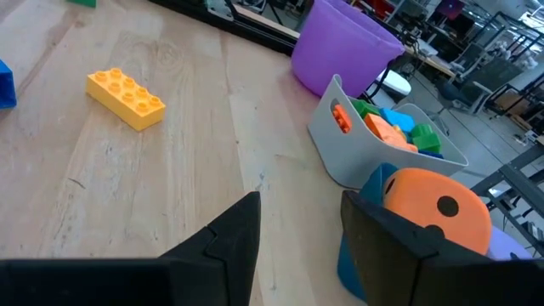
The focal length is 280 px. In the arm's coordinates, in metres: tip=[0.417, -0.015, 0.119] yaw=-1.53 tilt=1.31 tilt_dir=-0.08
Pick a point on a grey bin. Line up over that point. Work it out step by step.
Grey bin: pixel (356, 161)
Where the gripper would land: below the image
Gap right in the image: about 0.122 m
Gap up in the image: about 0.167 m
Image right, in the arm's axes = (cos(yaw), sin(yaw)) = (cos(-1.53), sin(-1.53)) = (0.041, -0.999)
Image up, in the arm's axes = (-sin(yaw), cos(yaw)) = (0.999, 0.041)
Move = gap right * image right + gap up * image up = 0.122 * (0.041, -0.999) + 0.167 * (0.999, 0.041) = (0.172, -0.115) m
New position = tip + move = (0.417, -0.015) + (0.172, -0.115) = (0.589, -0.130) m
Distance to move = sqrt(0.172^2 + (-0.115)^2) = 0.207 m
Lined up to begin with (within 0.02 m)? 0.207 >= 0.02, so no
